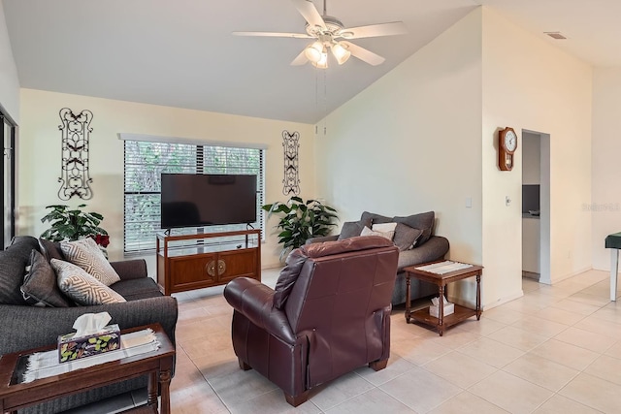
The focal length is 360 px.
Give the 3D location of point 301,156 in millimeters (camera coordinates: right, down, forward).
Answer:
(-166, -909, 6512)

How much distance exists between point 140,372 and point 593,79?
728cm

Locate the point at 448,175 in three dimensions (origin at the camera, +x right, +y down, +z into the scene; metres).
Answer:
(1.68, -0.38, 4.38)

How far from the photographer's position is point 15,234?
409 centimetres

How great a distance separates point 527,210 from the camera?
5.67 meters

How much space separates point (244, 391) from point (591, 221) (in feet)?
20.2

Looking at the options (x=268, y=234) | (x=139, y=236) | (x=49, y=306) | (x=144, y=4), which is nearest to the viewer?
(x=49, y=306)

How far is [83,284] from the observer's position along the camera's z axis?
220 cm

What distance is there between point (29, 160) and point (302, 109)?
3716 millimetres

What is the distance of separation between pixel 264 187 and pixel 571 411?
4.80m

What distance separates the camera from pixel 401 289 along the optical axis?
404 centimetres

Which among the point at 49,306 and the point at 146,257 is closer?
the point at 49,306

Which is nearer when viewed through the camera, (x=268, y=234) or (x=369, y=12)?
(x=369, y=12)

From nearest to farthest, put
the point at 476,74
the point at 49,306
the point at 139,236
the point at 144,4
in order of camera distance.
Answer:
the point at 49,306 → the point at 144,4 → the point at 476,74 → the point at 139,236

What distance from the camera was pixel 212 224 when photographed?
4.99 meters

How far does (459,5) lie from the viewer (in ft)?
12.6

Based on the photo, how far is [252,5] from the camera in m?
3.49

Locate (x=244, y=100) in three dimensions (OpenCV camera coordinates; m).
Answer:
(-0.97, -1.56, 5.30)

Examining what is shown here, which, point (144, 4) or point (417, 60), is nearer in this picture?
point (144, 4)

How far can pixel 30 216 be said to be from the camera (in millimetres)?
4238

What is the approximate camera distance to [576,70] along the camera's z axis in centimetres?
543

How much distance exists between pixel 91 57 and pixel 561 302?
602 cm

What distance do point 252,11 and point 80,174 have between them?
2.94 m
